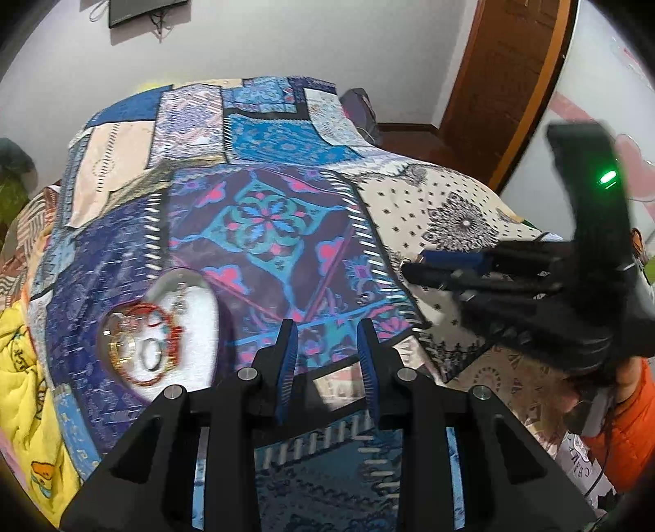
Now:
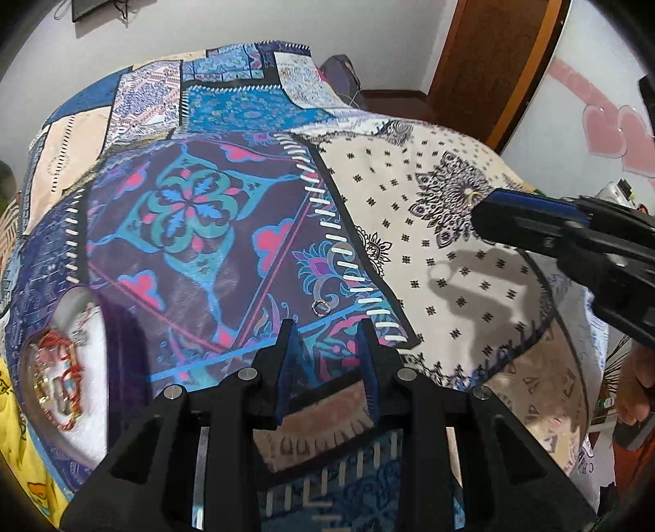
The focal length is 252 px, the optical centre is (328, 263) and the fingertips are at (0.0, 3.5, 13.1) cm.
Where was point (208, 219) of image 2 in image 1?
[284, 232]
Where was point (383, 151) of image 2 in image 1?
[404, 191]
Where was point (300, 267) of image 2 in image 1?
[348, 271]
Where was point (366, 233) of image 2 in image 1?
[392, 251]
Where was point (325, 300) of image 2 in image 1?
[365, 295]
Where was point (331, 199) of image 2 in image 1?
[368, 226]
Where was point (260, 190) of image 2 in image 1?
[319, 215]
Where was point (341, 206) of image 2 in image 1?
[375, 231]
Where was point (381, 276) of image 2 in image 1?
[401, 282]
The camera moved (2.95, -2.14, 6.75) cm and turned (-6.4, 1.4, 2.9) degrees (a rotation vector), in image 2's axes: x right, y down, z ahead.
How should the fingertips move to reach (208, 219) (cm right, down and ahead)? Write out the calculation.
Match in image 1: (284, 232)
Lens distortion: too large to triangulate
Estimated depth ≈ 14.7 cm
Right of the camera ≈ -7.7 cm
Down from the camera ≈ -2.8 cm
From the fingertips = (right, down, depth) - fingertips = (-7.7, -2.8, 14.7) - (0.0, 3.5, 13.1) = (-7.7, -6.3, 1.6) cm
Is that point where the fingertips would close? no
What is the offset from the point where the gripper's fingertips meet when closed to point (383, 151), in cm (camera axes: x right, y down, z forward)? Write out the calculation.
Match in image 1: (404, 191)
Lens distortion: small
Without the rotation = (404, 191) rotated by (6.4, -1.4, -2.9) degrees = (396, 156)
Disparity in x = 396 - 383 = 13 px
Pixels from centre = 396 - 328 = 68 px
Depth = (focal length * move right - pixels from centre * move ahead) / disparity = (252 * 2.95 - 68 * 6.75) / 13 = (743.4 - 459) / 13 = 284.4 / 13 = 21.9 cm
Right of the camera ≈ 5.2 cm
Down from the camera ≈ -10.6 cm
From the fingertips = (right, down, depth) - fingertips = (5.2, -10.6, 21.9) - (0.0, 3.5, 13.1) = (5.2, -14.1, 8.8) cm
Is that point where the fingertips would close? no
